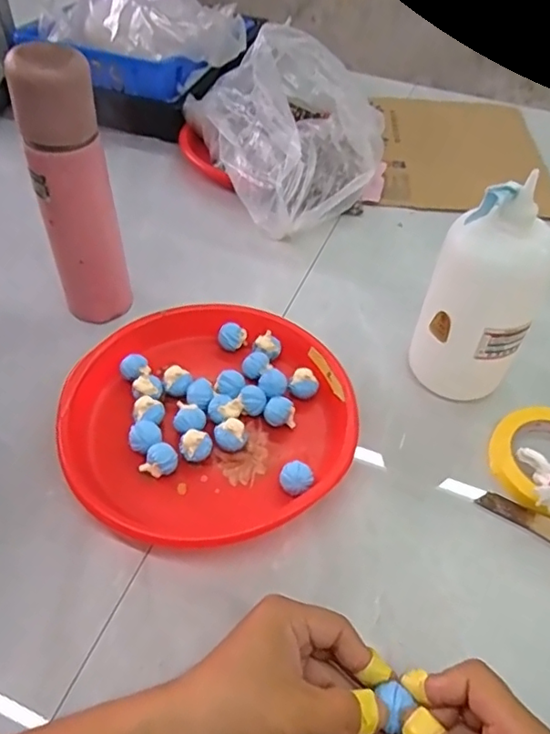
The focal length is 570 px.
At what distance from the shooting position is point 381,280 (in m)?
0.66

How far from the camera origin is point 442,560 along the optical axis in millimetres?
445

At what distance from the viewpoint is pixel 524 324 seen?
47.6cm

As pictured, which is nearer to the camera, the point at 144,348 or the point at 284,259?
the point at 144,348

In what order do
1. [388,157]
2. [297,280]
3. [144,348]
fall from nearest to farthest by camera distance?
[144,348] → [297,280] → [388,157]

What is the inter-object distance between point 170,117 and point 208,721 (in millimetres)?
770

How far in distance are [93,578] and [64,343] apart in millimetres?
252

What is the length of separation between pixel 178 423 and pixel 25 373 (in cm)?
17.8

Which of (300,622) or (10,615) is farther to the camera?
(10,615)

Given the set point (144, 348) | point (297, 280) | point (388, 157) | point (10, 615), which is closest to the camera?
point (10, 615)

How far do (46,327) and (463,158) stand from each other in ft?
2.11

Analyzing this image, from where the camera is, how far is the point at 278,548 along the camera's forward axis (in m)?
0.45

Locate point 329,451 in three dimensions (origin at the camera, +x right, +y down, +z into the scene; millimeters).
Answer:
(47, 73, 489)

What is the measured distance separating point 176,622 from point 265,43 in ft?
1.87

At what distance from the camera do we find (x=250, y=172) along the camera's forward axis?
2.319 feet

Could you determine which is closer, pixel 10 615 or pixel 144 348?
pixel 10 615

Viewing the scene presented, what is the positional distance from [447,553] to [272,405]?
190mm

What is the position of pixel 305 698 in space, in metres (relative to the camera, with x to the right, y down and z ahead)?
(0.017, 0.184, 0.316)

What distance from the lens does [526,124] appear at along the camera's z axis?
92.3 cm

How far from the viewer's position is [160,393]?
52.5cm

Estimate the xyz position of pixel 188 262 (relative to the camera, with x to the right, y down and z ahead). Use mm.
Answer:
(-110, -132, 720)

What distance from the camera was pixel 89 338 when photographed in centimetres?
59.5

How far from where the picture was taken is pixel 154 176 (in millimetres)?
809
